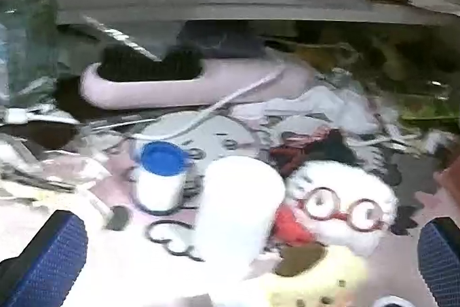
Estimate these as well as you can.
From the camera's viewpoint, should the blue-capped jar be moved right or left to close the sideways gap to the yellow plush? right
Listing them right to left as the camera sees them, which should I name first, the blue-capped jar or the yellow plush? the yellow plush
Would the yellow plush need a longer hook than the pink hairbrush to pull it in to the camera? no
If the true camera distance of the pink hairbrush were mistakenly recorded as the distance of the yellow plush, would the recorded value for the yellow plush be too low or too high? too high
